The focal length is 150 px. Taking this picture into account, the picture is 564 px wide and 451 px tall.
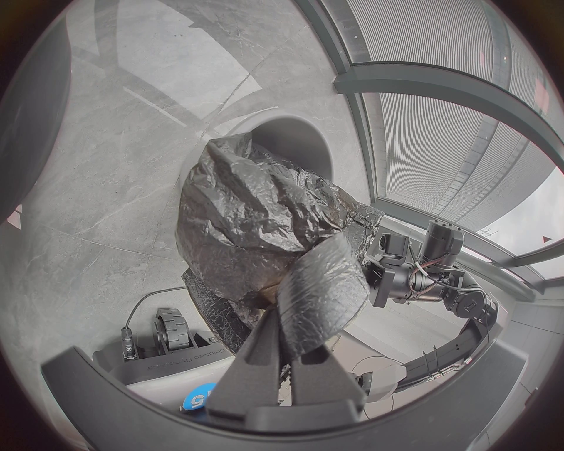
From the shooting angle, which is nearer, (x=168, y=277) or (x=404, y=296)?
(x=404, y=296)

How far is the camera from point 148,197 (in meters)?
0.238

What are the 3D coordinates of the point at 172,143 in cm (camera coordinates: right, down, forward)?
(-21.1, -16.1, 23.5)

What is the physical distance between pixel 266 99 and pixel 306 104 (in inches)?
6.84

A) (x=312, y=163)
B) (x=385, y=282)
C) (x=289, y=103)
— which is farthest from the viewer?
(x=289, y=103)

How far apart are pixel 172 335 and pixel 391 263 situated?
0.455 m

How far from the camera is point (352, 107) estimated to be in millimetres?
596

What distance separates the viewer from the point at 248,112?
1.042 ft

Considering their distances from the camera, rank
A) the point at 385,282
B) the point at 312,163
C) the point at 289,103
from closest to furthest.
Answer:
the point at 385,282 < the point at 312,163 < the point at 289,103

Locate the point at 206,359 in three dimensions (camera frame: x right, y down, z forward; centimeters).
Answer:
(-16.1, 28.7, 24.2)

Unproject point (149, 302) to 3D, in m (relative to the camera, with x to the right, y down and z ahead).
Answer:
(-0.346, 0.200, 0.293)

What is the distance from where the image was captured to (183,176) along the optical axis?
0.874 ft

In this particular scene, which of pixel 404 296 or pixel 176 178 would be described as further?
pixel 176 178

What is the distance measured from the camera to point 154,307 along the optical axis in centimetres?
30.6

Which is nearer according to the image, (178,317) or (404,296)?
(404,296)

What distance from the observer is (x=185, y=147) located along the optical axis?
0.840ft

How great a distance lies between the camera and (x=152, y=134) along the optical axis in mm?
200

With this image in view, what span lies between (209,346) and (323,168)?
1.489ft

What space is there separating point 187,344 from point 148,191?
35.3cm

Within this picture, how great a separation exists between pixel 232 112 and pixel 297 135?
219 millimetres

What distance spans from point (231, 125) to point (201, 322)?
2.030 ft

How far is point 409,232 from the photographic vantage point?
143.5cm

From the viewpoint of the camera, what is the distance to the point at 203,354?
25.1cm
